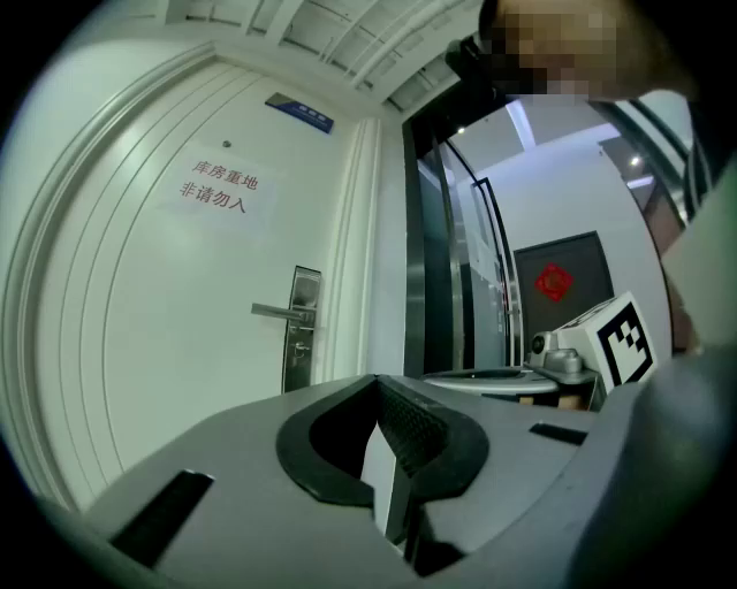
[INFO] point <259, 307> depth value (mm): 299
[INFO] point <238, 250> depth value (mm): 340
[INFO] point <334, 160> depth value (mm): 562
